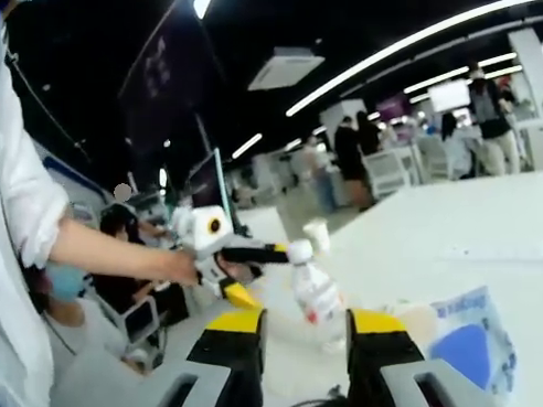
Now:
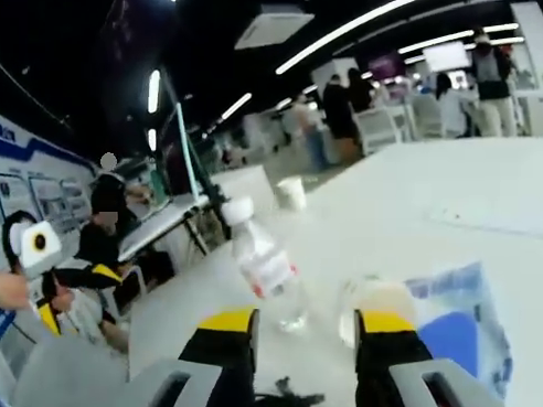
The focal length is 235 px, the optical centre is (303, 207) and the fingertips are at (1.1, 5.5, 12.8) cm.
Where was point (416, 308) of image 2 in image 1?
[437, 325]
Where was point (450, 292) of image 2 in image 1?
[463, 311]
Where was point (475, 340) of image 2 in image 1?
[485, 346]
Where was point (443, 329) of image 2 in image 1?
[459, 338]
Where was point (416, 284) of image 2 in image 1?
[437, 306]
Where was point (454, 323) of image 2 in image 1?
[466, 334]
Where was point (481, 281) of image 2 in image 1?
[487, 300]
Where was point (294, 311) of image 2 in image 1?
[337, 334]
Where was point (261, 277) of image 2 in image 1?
[317, 305]
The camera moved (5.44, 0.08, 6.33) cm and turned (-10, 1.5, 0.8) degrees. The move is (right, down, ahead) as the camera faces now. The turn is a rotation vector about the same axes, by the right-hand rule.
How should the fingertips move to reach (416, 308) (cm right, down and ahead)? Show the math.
Match in image 1: (437, 325)
Lens distortion: too large to triangulate
Depth ≈ 22.4 cm
Right of the camera ≈ 12.6 cm
Down from the camera ≈ 11.4 cm
From the fingertips = (right, down, depth) - fingertips = (12.6, 11.4, 22.4) - (1.1, 5.5, 12.8) = (11.5, 5.9, 9.6) cm
Would closing now pinch that exact spot? no
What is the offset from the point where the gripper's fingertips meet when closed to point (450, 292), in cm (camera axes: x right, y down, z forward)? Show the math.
Match in image 1: (463, 311)
Lens distortion: too large to triangulate
Depth ≈ 20.9 cm
Right of the camera ≈ 16.2 cm
Down from the camera ≈ 9.4 cm
From the fingertips = (right, down, depth) - fingertips = (16.2, 9.4, 20.9) - (1.1, 5.5, 12.8) = (15.1, 3.9, 8.1) cm
Would closing now pinch that exact spot? no
